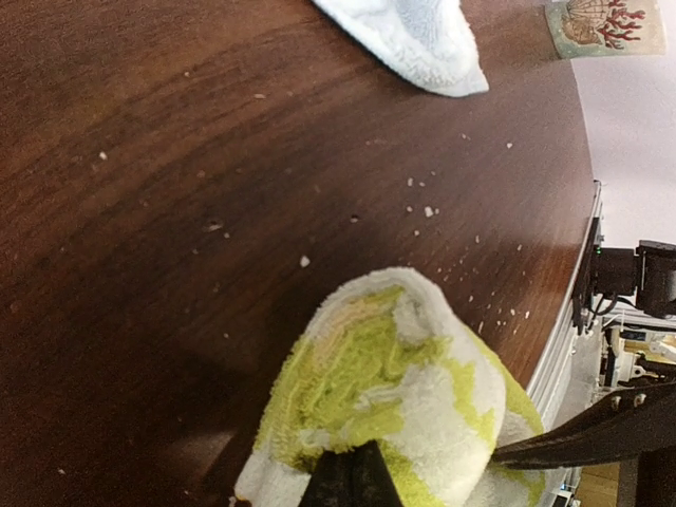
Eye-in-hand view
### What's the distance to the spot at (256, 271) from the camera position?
3.4 inches.

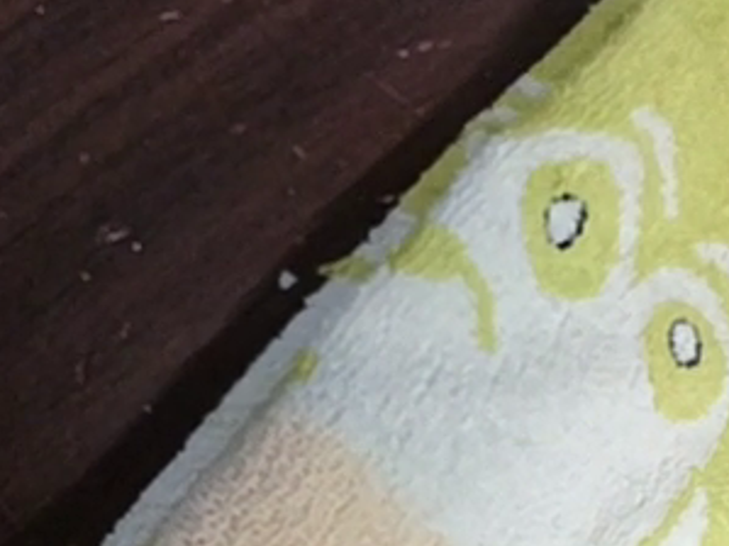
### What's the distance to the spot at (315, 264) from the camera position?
5.1 inches.

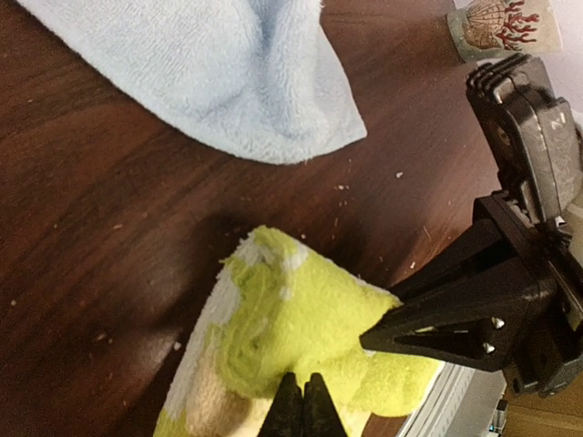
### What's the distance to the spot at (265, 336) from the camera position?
3.4 inches.

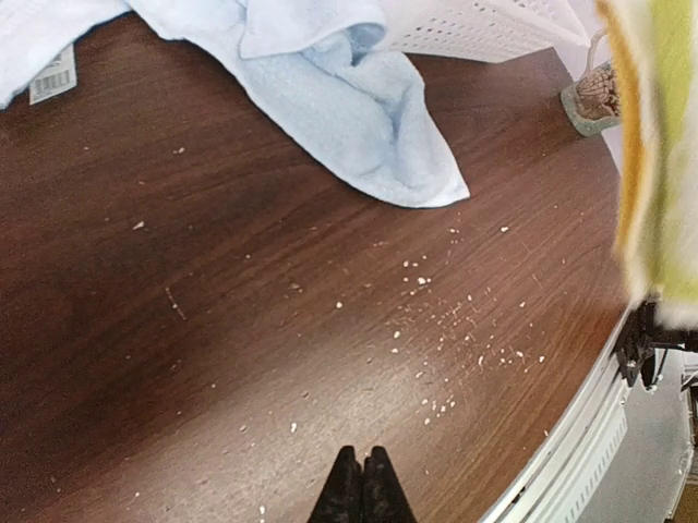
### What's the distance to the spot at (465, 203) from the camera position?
10.7 inches.

